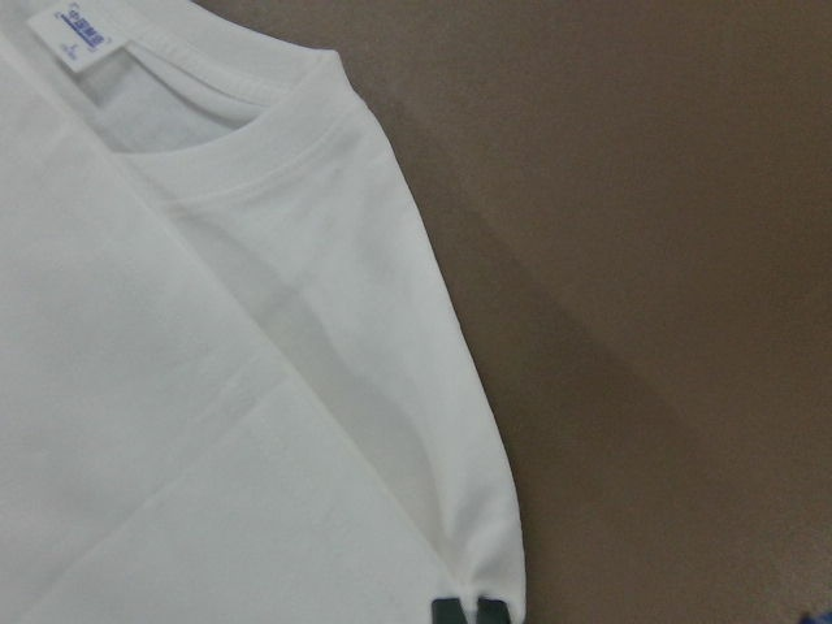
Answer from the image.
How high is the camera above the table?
8.5in.

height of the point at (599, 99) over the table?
0.0in.

